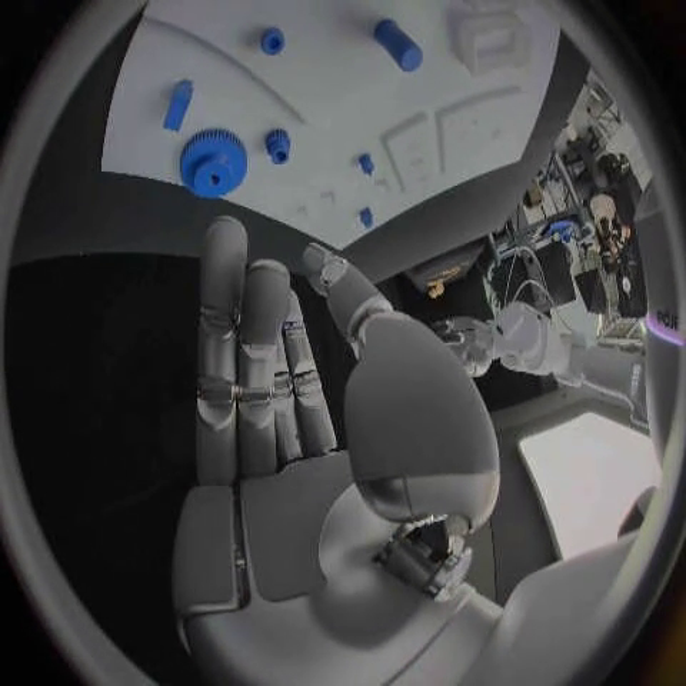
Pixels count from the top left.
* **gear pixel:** column 212, row 160
